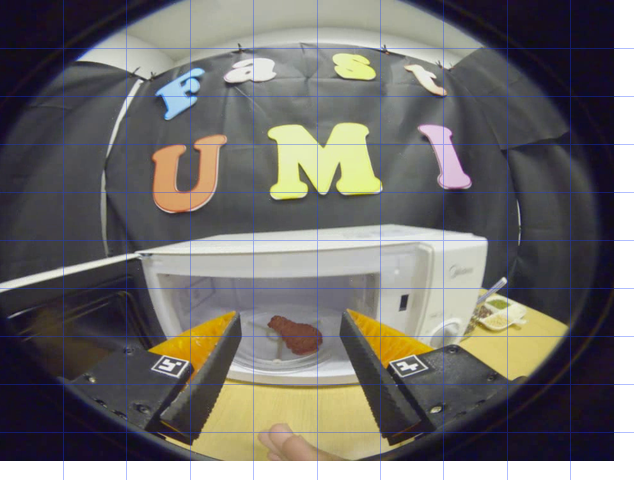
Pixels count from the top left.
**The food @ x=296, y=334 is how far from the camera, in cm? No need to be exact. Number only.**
32

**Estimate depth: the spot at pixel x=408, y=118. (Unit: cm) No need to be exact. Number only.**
61

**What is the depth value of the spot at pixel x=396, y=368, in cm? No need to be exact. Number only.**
7

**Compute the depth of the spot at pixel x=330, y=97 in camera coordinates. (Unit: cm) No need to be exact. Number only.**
63

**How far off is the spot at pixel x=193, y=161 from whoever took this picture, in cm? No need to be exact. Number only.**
58

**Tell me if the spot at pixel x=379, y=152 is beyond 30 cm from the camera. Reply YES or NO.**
YES

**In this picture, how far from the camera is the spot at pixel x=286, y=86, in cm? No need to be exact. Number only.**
63

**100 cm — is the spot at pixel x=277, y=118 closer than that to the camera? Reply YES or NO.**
YES

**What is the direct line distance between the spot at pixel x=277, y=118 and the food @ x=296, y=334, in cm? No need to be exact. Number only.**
75

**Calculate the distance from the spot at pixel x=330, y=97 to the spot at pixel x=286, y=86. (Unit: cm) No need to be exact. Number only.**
19

